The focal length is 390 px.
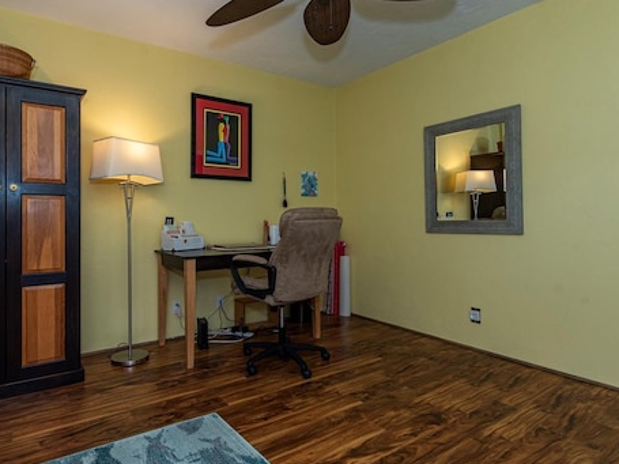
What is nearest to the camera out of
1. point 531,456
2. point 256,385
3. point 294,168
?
point 531,456

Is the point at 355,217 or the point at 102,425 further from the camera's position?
the point at 355,217

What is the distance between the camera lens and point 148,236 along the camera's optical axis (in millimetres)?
3153

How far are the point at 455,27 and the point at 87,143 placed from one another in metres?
2.97

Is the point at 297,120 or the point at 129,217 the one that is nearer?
the point at 129,217

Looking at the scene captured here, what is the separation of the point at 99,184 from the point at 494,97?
10.2 ft

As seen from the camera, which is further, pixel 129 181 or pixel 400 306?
pixel 400 306

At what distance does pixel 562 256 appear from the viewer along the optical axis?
272cm

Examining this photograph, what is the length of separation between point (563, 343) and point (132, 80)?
146 inches

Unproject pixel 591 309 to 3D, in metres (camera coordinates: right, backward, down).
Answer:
(1.74, -2.60, 0.48)

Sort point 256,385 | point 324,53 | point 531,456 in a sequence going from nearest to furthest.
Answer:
1. point 531,456
2. point 256,385
3. point 324,53

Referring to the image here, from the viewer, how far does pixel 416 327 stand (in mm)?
3611

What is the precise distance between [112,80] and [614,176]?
3518 mm

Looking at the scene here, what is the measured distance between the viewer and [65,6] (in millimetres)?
2499

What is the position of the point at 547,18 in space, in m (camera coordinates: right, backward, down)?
(1.58, -2.74, -1.43)

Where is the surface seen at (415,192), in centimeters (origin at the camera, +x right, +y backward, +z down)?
(94, -359, -36)

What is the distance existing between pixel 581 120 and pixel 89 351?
3790 millimetres

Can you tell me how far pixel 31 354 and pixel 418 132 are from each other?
3.37m

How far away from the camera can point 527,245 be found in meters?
2.89

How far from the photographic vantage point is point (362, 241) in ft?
13.5

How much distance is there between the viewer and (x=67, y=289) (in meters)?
2.33

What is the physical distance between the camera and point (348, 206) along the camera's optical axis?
428cm

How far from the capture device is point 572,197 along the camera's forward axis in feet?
8.74
